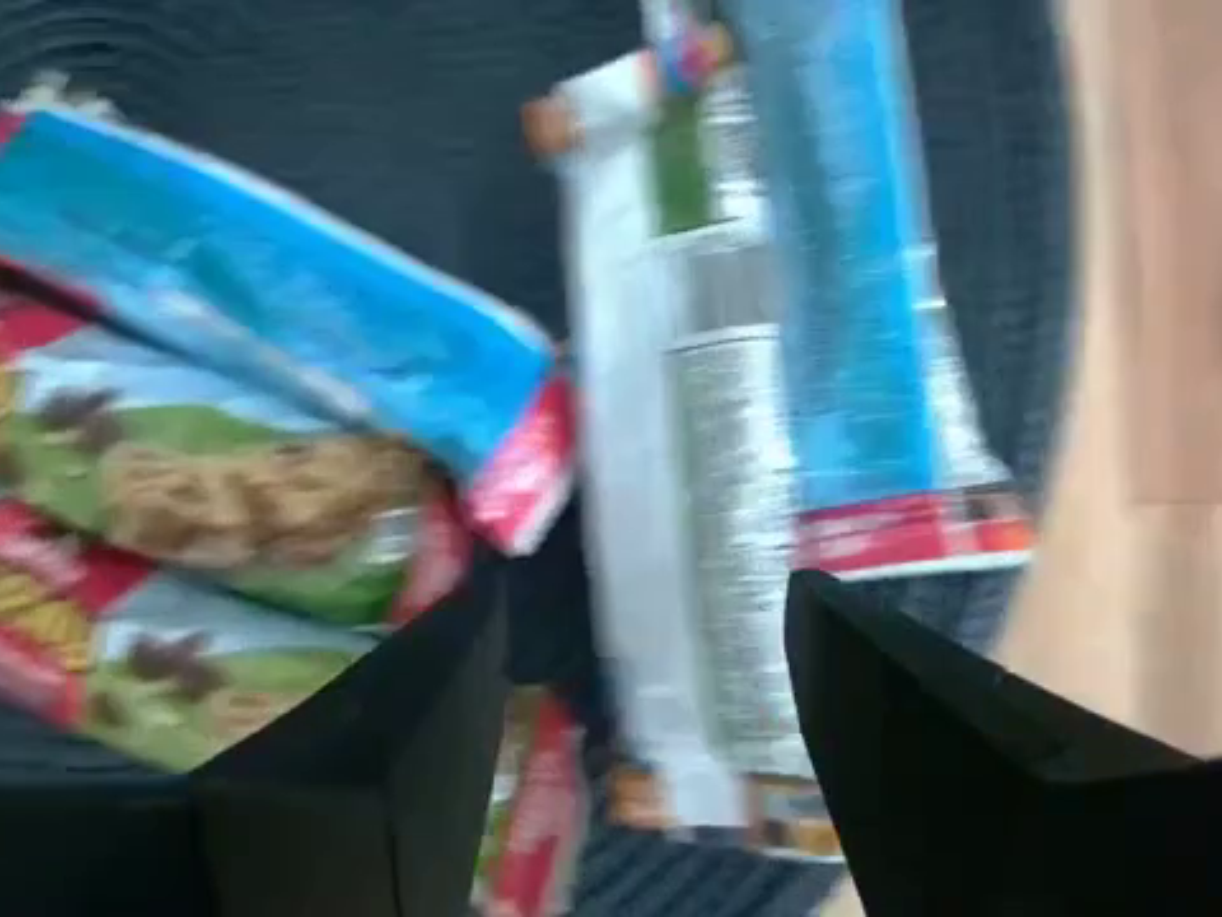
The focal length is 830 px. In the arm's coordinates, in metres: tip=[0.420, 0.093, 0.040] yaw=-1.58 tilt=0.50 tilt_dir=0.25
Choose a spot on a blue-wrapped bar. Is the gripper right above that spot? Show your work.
Blue-wrapped bar: at (250, 268)
Going straight down, the gripper lands at: (654, 595)
Offset right in the image ≈ -0.065 m
Offset up in the image ≈ 0.053 m
Image right, in the arm's axes = (cos(yaw), sin(yaw)) = (cos(-1.58), sin(-1.58)) = (-0.009, -1.000)
Image up, in the arm's axes = (-sin(yaw), cos(yaw)) = (1.000, -0.009)
Move = offset right * image right + offset up * image up = -0.065 * (-0.009, -1.000) + 0.053 * (1.000, -0.009) = (0.054, 0.065) m
New position = tip + move = (0.420, 0.093) + (0.054, 0.065) = (0.474, 0.158) m
Length of the move = sqrt(0.054^2 + 0.065^2) = 0.085 m
Lined up (within 0.02 m)? 0.085 >= 0.02, so no
